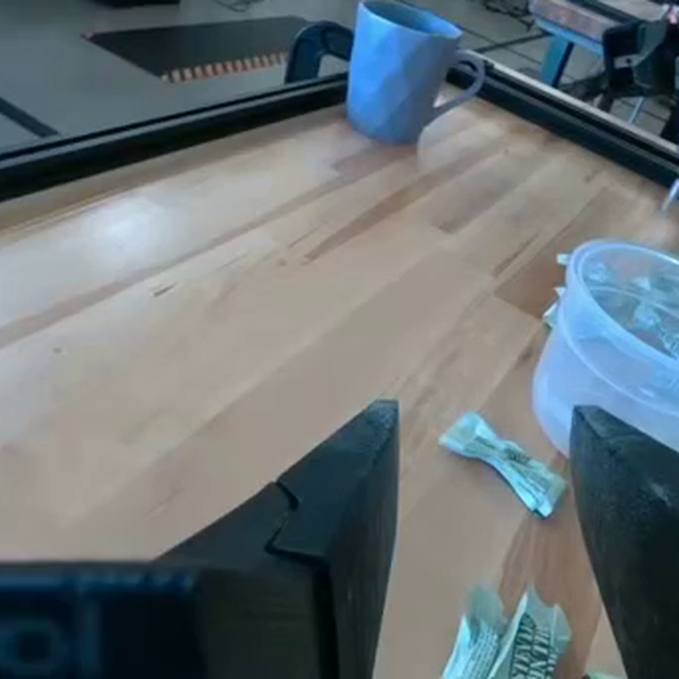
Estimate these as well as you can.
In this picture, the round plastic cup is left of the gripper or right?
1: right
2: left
1: right
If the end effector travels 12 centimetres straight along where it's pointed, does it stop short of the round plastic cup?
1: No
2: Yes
2: Yes
